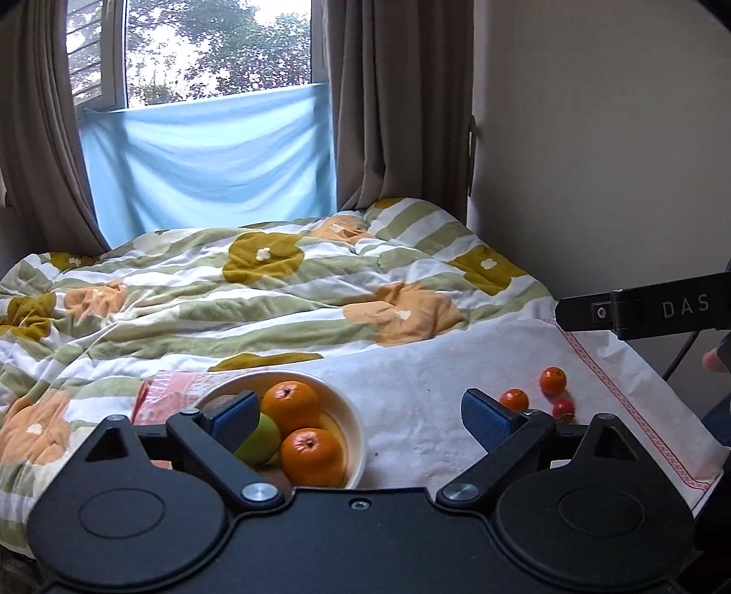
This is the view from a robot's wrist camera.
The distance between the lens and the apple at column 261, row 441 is 0.29 metres.
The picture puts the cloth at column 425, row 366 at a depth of 0.45 metres.
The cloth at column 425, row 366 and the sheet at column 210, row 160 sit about 1.37 metres from each other.
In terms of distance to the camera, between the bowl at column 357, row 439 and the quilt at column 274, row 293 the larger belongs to the quilt.
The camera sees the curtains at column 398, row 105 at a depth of 1.12 metres.
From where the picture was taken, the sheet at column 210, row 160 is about 1.30 metres away.
